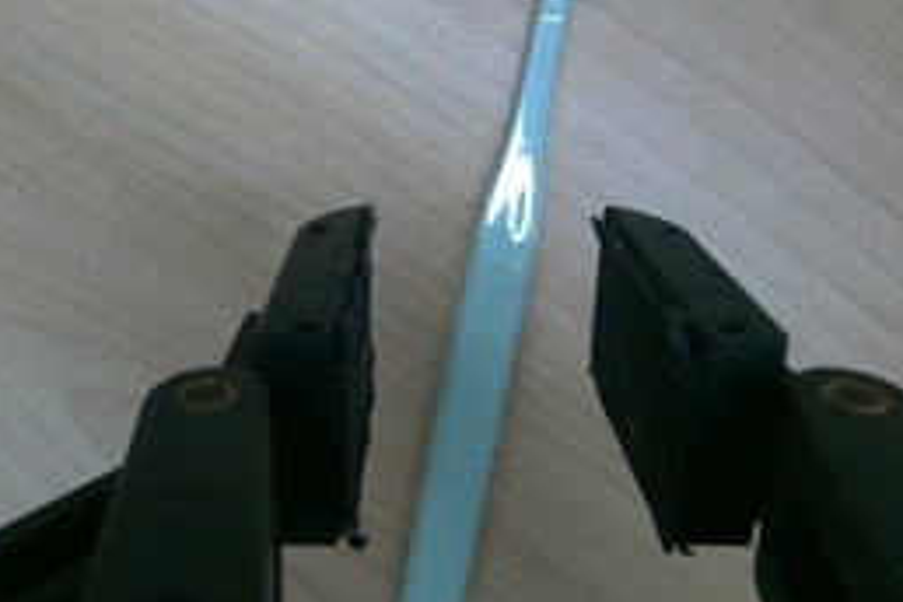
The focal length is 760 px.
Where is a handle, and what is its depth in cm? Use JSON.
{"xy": [488, 274], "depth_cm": 15.1}
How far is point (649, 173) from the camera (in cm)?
15.4
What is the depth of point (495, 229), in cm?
15.1
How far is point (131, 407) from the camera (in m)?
0.154
